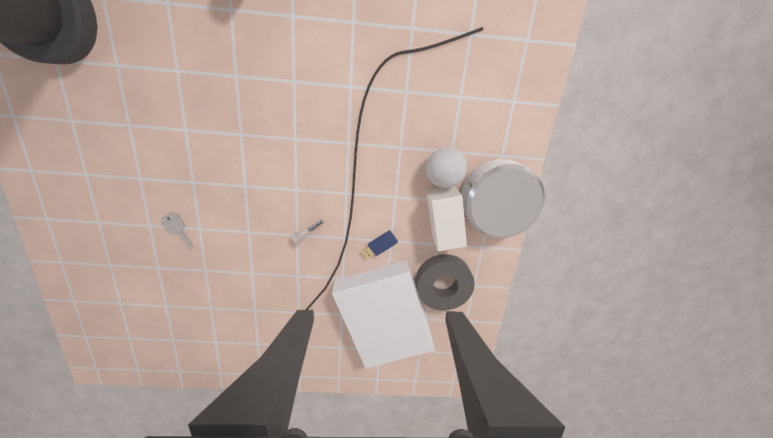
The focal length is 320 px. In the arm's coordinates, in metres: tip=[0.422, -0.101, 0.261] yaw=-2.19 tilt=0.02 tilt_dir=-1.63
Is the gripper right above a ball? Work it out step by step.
Ball: at (446, 167)
Where the gripper would land: (377, 164)
Gap right in the image ≈ 0.068 m
Gap up in the image ≈ 0.008 m
Image right, in the arm's axes = (cos(yaw), sin(yaw)) = (cos(-2.19), sin(-2.19)) = (-0.580, -0.814)
Image up, in the arm's axes = (-sin(yaw), cos(yaw)) = (0.814, -0.580)
Move = gap right × image right + gap up × image up = 0.068 × (-0.580, -0.814) + 0.008 × (0.814, -0.580) = (-0.033, -0.060) m
New position = tip + move = (0.422, -0.101) + (-0.033, -0.060) = (0.389, -0.161) m
Distance to move = √((-0.033)² + (-0.060)²) = 0.068 m
Lined up (within 0.02 m)? 0.068 ≥ 0.02, so no
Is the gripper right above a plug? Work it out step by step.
Plug: at (380, 245)
Where the gripper would land: (377, 164)
Gap right in the image ≈ 0.004 m
Gap up in the image ≈ -0.095 m
Image right, in the arm's axes = (cos(yaw), sin(yaw)) = (cos(-2.19), sin(-2.19)) = (-0.580, -0.814)
Image up, in the arm's axes = (-sin(yaw), cos(yaw)) = (0.814, -0.580)
Move = gap right × image right + gap up × image up = 0.004 × (-0.580, -0.814) + (-0.095) × (0.814, -0.580) = (-0.080, 0.052) m
New position = tip + move = (0.422, -0.101) + (-0.080, 0.052) = (0.342, -0.049) m
Distance to move = √((-0.080)² + 0.052²) = 0.095 m
Lined up (within 0.02 m)? 0.095 ≥ 0.02, so no
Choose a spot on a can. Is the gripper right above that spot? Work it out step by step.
Can: at (502, 198)
Where the gripper would land: (377, 164)
Gap right in the image ≈ 0.133 m
Gap up in the image ≈ -0.027 m
Image right, in the arm's axes = (cos(yaw), sin(yaw)) = (cos(-2.19), sin(-2.19)) = (-0.580, -0.814)
Image up, in the arm's axes = (-sin(yaw), cos(yaw)) = (0.814, -0.580)
Move = gap right × image right + gap up × image up = 0.133 × (-0.580, -0.814) + (-0.027) × (0.814, -0.580) = (-0.099, -0.093) m
New position = tip + move = (0.422, -0.101) + (-0.099, -0.093) = (0.323, -0.194) m
Distance to move = √((-0.099)² + (-0.093)²) = 0.136 m
Lined up (within 0.02 m)? 0.136 ≥ 0.02, so no
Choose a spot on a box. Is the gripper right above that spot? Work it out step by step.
Box: at (447, 218)
Where the gripper would land: (377, 164)
Gap right in the image ≈ 0.075 m
Gap up in the image ≈ -0.048 m
Image right, in the arm's axes = (cos(yaw), sin(yaw)) = (cos(-2.19), sin(-2.19)) = (-0.580, -0.814)
Image up, in the arm's axes = (-sin(yaw), cos(yaw)) = (0.814, -0.580)
Move = gap right × image right + gap up × image up = 0.075 × (-0.580, -0.814) + (-0.048) × (0.814, -0.580) = (-0.083, -0.033) m
New position = tip + move = (0.422, -0.101) + (-0.083, -0.033) = (0.339, -0.134) m
Distance to move = √((-0.083)² + (-0.033)²) = 0.089 m
Lined up (within 0.02 m)? 0.089 ≥ 0.02, so no
